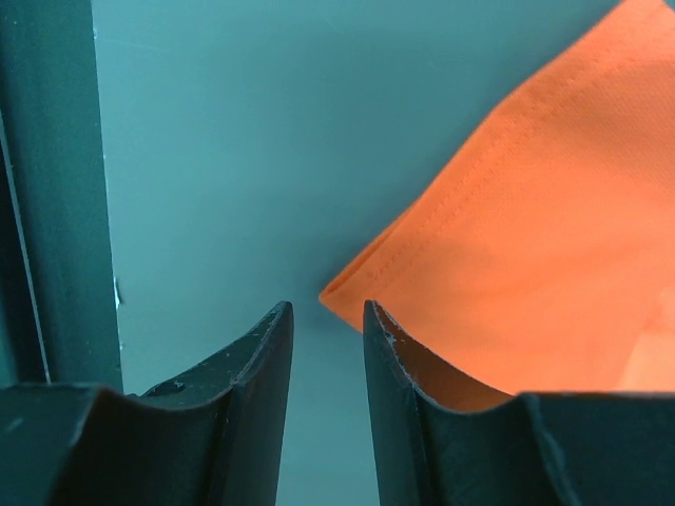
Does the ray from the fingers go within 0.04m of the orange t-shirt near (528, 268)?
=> no
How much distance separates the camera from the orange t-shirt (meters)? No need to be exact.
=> The distance between the lens and the orange t-shirt is 0.16m.
